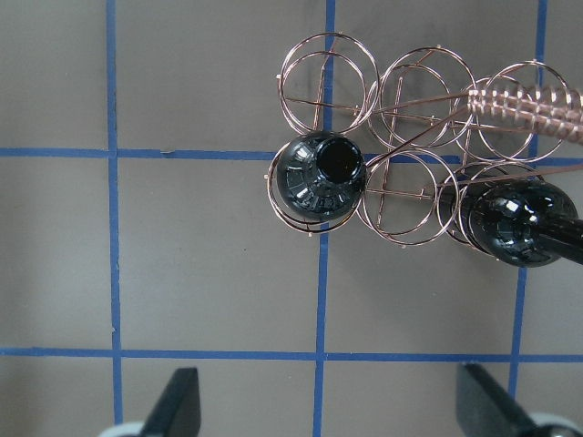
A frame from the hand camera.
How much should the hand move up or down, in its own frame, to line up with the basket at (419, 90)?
Shift 0.174 m up.

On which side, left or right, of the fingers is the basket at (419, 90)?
The answer is right.

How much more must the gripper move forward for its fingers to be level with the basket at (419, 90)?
Around 0.333 m forward.

